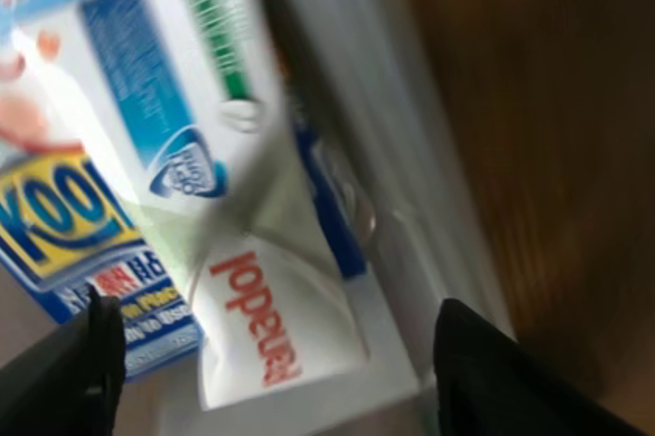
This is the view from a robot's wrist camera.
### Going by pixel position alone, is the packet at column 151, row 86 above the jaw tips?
Yes.

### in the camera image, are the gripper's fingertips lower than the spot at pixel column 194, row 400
No.

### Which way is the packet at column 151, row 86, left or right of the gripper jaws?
The lateral correction needed for the packet at column 151, row 86 is to the left.

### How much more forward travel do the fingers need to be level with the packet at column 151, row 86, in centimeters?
The along-axis distance from the fingertips to the packet at column 151, row 86 works out to 6.2 cm.

